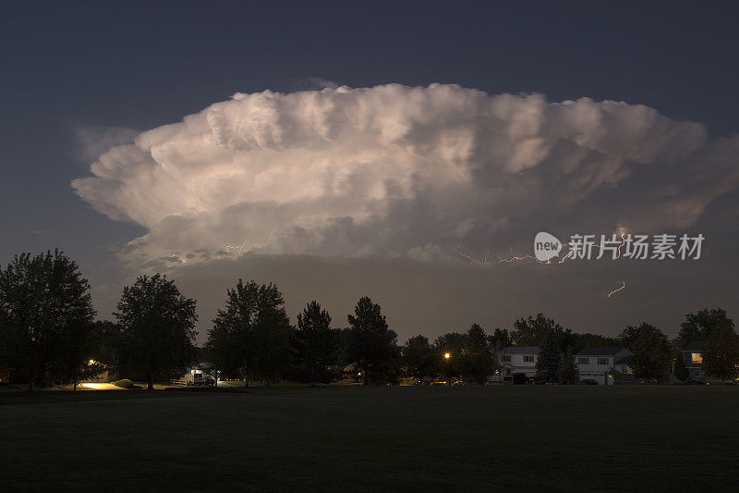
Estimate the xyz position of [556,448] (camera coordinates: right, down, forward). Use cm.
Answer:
(554, 597, 1742)

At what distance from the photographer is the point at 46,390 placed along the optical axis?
65.3m

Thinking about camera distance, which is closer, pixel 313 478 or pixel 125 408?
pixel 313 478

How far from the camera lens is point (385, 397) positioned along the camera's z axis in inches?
2211

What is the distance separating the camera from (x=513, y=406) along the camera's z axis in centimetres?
3975

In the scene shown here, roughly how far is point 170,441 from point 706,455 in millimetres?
15813

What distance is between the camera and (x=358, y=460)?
15.1 m

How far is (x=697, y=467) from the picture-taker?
13703 mm

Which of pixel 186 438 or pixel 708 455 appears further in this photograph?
pixel 186 438

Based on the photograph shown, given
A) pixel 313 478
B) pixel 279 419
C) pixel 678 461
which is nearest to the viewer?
pixel 313 478

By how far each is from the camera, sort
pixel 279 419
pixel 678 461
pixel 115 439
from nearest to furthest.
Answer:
1. pixel 678 461
2. pixel 115 439
3. pixel 279 419

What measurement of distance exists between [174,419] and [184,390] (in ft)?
155

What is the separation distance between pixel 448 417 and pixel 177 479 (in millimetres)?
19996

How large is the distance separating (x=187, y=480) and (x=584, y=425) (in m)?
18.9

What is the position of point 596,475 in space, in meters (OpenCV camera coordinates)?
(4.92, 4.97, 12.76)

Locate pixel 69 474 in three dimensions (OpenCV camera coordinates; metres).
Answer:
(-6.37, 4.85, 12.49)

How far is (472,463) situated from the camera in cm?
1445

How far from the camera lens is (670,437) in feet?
65.7

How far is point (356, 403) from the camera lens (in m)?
45.1

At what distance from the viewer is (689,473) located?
13000mm

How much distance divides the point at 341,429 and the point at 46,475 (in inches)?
520

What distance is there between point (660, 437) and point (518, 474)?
9936 mm
